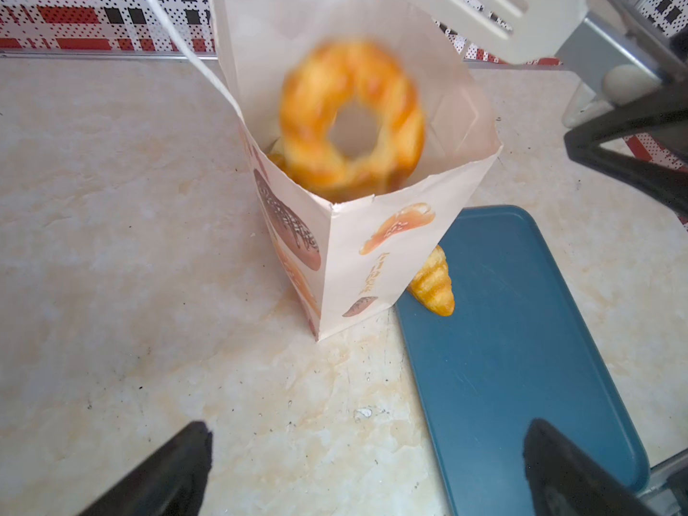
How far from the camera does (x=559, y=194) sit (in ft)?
1.80

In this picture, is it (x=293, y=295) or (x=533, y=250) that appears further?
(x=533, y=250)

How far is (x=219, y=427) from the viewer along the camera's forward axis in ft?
1.11

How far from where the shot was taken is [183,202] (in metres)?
0.44

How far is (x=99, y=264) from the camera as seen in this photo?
390 millimetres

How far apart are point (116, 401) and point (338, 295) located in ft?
0.82

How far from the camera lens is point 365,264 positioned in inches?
9.60

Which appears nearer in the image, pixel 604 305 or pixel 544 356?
pixel 544 356

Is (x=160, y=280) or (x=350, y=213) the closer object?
(x=350, y=213)

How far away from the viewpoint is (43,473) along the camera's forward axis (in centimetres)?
30.8

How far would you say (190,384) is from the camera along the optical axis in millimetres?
352

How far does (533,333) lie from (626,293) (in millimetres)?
207

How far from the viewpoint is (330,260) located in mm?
198

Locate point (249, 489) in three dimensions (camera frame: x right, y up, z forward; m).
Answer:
(-0.090, -0.209, 0.321)

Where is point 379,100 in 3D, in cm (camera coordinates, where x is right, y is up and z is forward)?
(2.3, 9.0, 19.7)

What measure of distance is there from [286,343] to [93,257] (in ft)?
0.79

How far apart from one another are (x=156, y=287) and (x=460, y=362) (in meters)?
0.37
